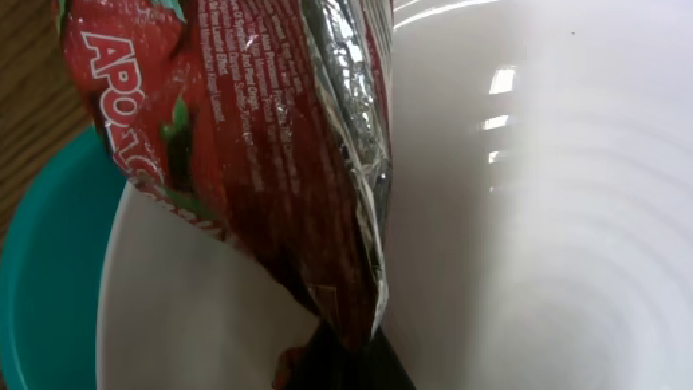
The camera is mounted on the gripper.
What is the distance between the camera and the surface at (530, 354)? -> 9.5 centimetres
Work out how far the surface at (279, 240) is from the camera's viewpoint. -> 7.4 centimetres
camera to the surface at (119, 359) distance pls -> 9.5 centimetres
